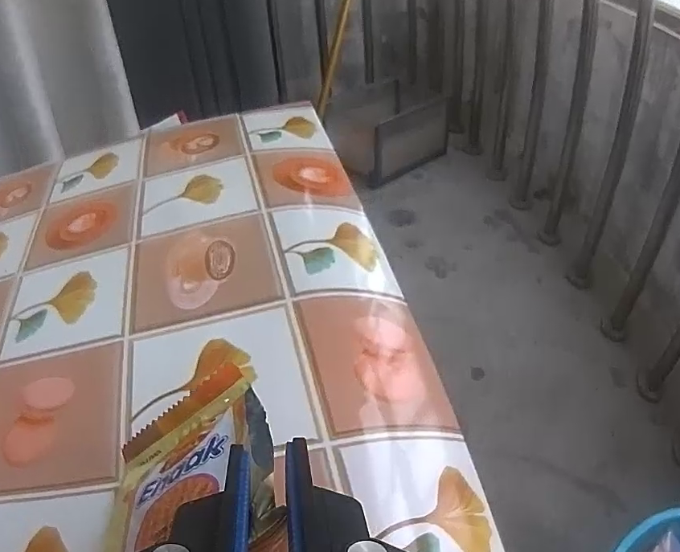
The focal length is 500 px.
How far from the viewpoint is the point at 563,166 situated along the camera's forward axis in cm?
98.1

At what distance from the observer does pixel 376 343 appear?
0.819 ft

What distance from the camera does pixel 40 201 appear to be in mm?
375

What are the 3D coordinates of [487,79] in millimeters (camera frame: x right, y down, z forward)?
(408, -540, 1237)

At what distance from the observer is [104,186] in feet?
1.255

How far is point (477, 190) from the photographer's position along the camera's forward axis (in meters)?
1.222

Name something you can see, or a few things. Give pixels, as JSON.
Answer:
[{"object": "yellow snack wrapper", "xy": [182, 471]}]

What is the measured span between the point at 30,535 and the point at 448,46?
1.554 m

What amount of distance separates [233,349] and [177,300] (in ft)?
0.176

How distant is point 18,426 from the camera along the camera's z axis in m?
0.205

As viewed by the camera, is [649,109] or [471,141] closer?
[649,109]

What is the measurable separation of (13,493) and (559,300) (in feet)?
3.123

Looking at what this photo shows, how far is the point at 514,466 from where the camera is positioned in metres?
0.661

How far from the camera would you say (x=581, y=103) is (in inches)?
34.65

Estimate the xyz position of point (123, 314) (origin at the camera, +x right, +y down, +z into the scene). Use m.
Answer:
(-0.123, 0.020, 0.264)

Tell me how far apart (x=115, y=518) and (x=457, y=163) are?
4.251ft

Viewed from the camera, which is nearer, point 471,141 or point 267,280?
point 267,280

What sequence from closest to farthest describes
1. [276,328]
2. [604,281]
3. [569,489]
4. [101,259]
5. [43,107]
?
1. [276,328]
2. [101,259]
3. [569,489]
4. [43,107]
5. [604,281]
